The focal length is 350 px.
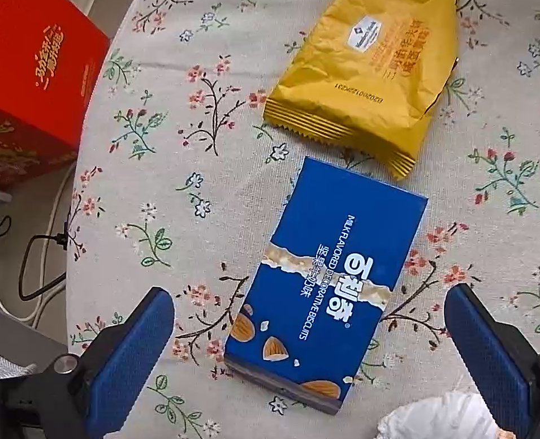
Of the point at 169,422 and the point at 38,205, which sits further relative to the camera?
the point at 38,205

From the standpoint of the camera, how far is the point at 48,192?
1.773 feet

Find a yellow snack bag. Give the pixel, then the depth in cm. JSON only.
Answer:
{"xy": [366, 59], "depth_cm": 15.0}

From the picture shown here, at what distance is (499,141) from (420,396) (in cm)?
12.6

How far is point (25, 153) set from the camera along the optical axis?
0.458 metres

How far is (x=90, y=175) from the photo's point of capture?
19.4 centimetres

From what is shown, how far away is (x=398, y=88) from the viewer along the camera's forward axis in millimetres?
141

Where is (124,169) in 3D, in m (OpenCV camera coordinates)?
(-0.084, -0.027, 0.187)

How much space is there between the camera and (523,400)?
2.20 inches

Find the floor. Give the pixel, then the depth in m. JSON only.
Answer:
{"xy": [33, 263], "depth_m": 0.534}

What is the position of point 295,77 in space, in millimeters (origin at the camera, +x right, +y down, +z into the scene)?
(11, -67, 156)

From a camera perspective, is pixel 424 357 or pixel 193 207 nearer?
pixel 424 357

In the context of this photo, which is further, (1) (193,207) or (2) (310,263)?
(1) (193,207)

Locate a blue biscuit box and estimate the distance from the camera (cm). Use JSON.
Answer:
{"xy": [328, 284], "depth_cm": 13.3}

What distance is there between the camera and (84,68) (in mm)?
497

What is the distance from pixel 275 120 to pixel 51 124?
1.397ft

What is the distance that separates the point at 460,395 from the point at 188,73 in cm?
21.3

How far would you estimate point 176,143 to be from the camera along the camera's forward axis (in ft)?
0.592

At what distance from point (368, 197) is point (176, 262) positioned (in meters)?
0.099

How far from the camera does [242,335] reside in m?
0.139
